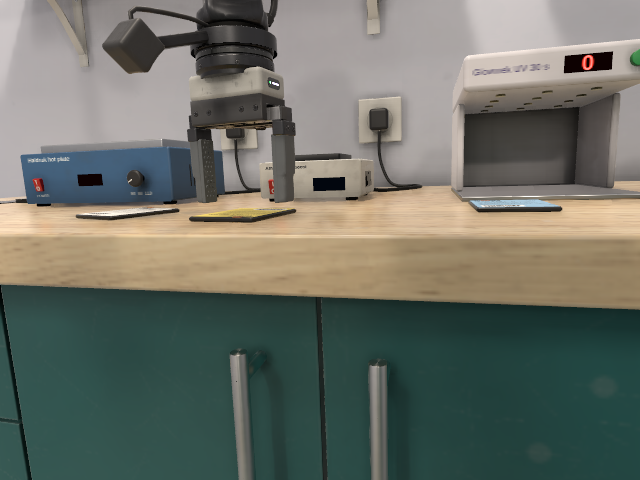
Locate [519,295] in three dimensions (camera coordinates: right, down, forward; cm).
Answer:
(10.9, 3.0, 23.3)

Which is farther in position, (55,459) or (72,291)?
(55,459)

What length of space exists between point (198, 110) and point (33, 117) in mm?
925

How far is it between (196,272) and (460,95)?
1.158 ft

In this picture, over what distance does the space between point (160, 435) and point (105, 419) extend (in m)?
0.055

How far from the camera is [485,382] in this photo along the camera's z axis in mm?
286

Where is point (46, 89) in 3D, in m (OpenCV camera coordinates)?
(-0.650, -0.358, 1.008)

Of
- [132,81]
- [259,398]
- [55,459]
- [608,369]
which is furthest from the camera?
[132,81]

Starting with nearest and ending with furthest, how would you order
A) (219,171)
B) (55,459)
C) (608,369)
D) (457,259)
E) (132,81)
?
(457,259) → (608,369) → (55,459) → (219,171) → (132,81)

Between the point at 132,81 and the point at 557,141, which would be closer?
the point at 557,141

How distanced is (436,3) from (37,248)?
2.515 ft

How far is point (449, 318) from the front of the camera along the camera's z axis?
28.4cm

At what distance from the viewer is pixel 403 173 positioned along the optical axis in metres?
0.841

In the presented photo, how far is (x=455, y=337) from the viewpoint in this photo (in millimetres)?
285

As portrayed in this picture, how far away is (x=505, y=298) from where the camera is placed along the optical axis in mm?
235

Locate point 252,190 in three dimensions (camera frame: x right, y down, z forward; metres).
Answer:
(-0.128, -0.094, 0.807)

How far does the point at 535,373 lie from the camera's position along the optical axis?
27.7 cm

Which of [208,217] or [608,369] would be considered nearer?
[608,369]

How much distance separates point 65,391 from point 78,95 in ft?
2.767

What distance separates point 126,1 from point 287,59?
0.392 m

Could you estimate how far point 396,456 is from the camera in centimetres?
31.0

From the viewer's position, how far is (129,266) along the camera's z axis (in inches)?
11.48

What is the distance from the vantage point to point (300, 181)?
523mm
